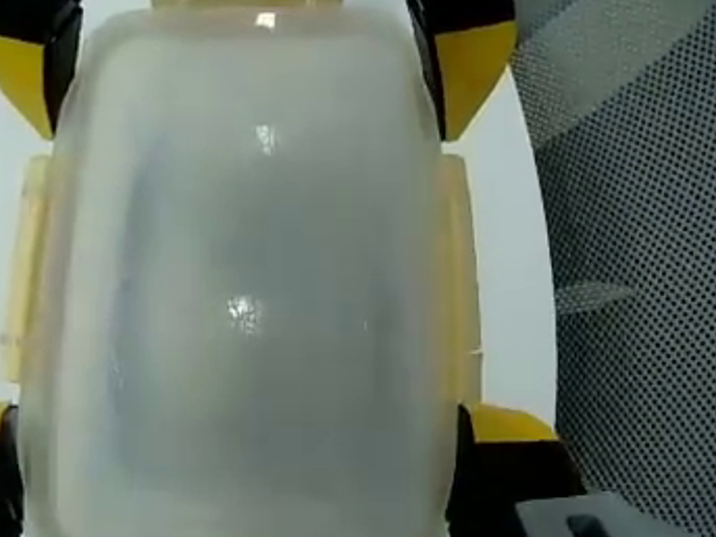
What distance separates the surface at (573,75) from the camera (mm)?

223

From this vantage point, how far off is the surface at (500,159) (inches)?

7.8

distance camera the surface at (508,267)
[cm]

18.7

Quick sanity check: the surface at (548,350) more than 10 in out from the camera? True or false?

False.

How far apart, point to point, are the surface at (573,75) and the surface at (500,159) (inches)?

3.5

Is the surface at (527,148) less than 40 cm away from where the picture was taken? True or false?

True.

